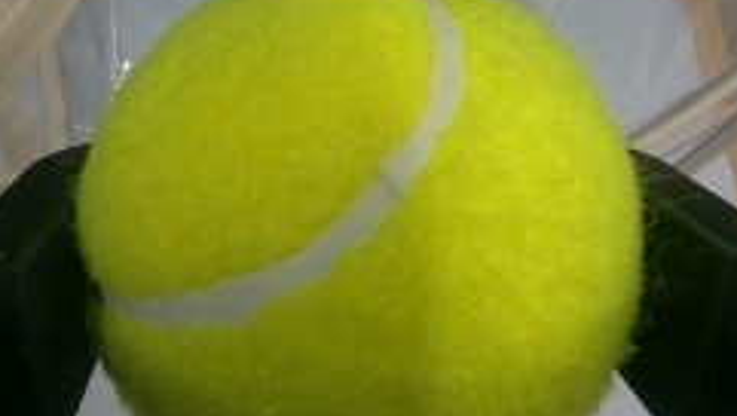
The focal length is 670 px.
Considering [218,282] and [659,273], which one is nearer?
[218,282]

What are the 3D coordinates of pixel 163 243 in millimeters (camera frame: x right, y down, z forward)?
(-21, 4, 66)

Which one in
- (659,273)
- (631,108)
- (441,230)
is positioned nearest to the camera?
(441,230)

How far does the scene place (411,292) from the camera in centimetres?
6.2

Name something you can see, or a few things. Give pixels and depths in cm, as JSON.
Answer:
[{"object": "tennis ball", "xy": [356, 237], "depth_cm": 6.3}]

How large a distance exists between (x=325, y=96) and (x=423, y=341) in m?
0.025

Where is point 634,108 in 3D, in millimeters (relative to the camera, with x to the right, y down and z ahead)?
(142, -54, 376)

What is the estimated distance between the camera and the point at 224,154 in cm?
6.5

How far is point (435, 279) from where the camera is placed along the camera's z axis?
63mm

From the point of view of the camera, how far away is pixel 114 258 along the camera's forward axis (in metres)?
0.069

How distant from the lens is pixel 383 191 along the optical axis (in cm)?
6.3

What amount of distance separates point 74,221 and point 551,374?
0.185 ft

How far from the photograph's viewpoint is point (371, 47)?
68 mm

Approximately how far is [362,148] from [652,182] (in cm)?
4.9

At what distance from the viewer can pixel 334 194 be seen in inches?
2.48

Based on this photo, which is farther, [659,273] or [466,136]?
[659,273]

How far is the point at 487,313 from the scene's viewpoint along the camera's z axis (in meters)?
0.064
